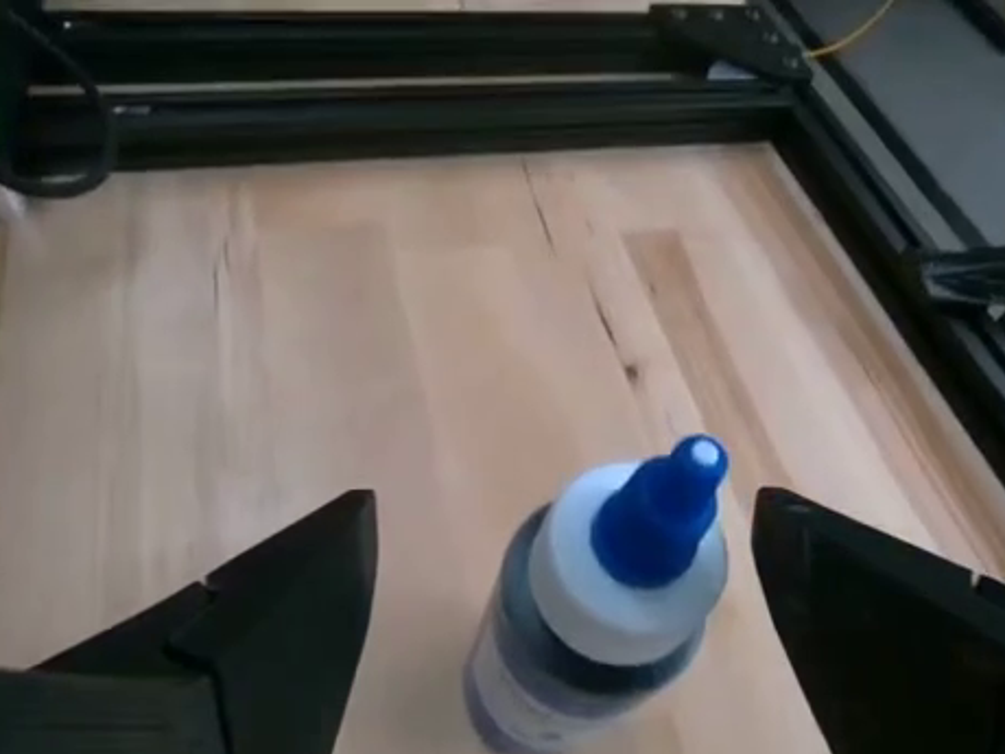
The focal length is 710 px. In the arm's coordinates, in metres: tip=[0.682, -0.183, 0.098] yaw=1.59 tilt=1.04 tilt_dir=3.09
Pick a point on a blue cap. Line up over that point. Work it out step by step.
Blue cap: pixel (656, 523)
Spot straight below the gripper: (575, 516)
Gap right in the image ~ 0.007 m
Gap up in the image ~ -0.009 m
Image right, in the arm's axes = (cos(yaw), sin(yaw)) = (cos(1.59), sin(1.59)) = (-0.019, 1.000)
Image up, in the arm's axes = (-sin(yaw), cos(yaw)) = (-1.000, -0.019)
Move = gap right * image right + gap up * image up = 0.007 * (-0.019, 1.000) + (-0.009) * (-1.000, -0.019) = (0.009, 0.007) m
New position = tip + move = (0.682, -0.183) + (0.009, 0.007) = (0.691, -0.176) m
Distance to move = sqrt(0.009**2 + 0.007**2) = 0.011 m
Lined up before the move (within 0.02 m)? 0.011 < 0.02, so yes
